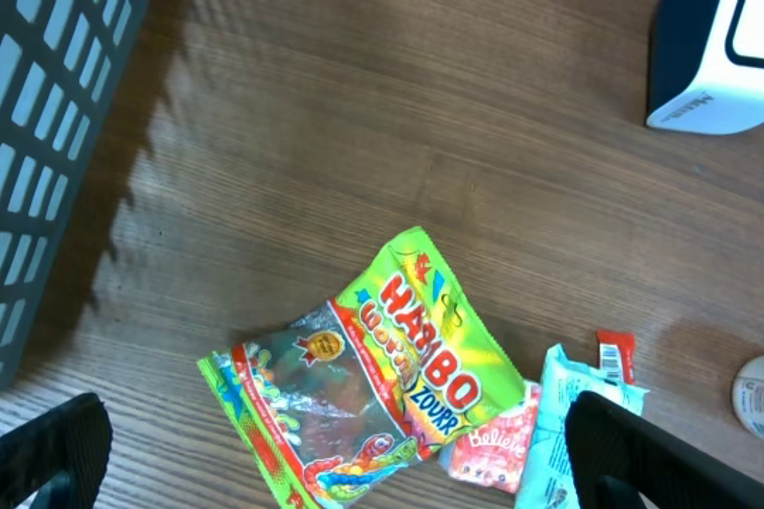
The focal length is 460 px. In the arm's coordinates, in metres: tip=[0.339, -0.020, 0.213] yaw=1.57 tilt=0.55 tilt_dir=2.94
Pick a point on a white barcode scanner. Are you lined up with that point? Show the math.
White barcode scanner: at (722, 40)
Where the gripper would land: (300, 331)
Error right in the picture ≈ 0.272 m
Error up in the picture ≈ 0.193 m
Picture right, in the arm's axes = (cos(yaw), sin(yaw)) = (cos(1.57), sin(1.57)) = (0.001, 1.000)
Picture up, in the arm's axes = (-sin(yaw), cos(yaw)) = (-1.000, 0.001)
Move = error right × picture right + error up × picture up = 0.272 × (0.001, 1.000) + 0.193 × (-1.000, 0.001) = (-0.193, 0.272) m
New position = tip + move = (0.339, -0.020) + (-0.193, 0.272) = (0.146, 0.252) m
Distance to move = √((-0.193)² + 0.272²) = 0.334 m
Lined up (within 0.02 m)? 0.334 ≥ 0.02, so no
